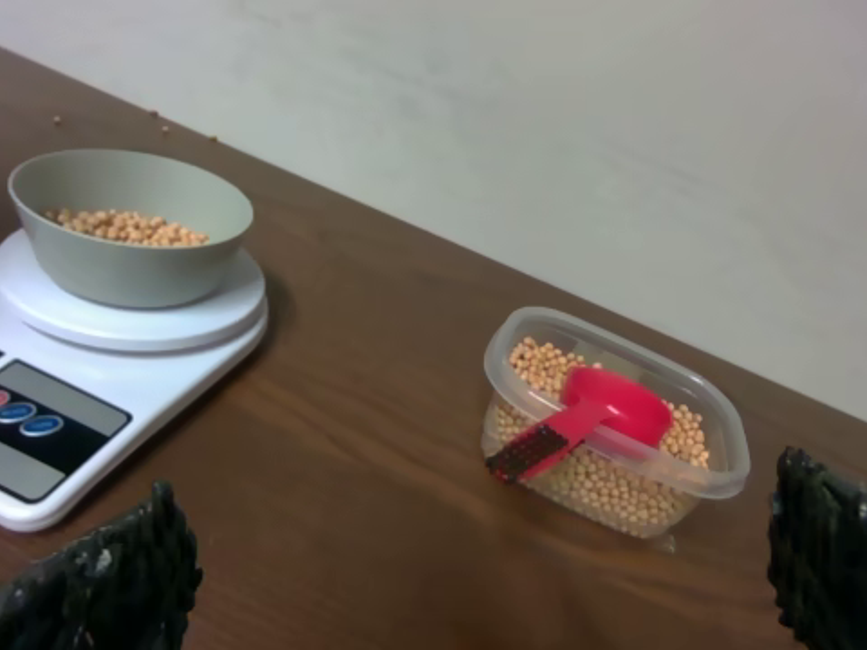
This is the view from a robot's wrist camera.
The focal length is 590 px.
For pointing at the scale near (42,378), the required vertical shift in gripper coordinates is down.
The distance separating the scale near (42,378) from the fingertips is 27.0 cm.
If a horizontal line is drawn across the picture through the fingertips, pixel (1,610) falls below it.
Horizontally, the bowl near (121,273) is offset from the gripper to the left.
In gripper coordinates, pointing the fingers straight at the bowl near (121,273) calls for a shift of 17.0 cm to the left and 2.6 cm down.
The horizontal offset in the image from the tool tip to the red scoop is 7.9 cm to the right.
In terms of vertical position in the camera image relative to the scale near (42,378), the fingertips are further down.
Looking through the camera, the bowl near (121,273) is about 28.7 cm away.
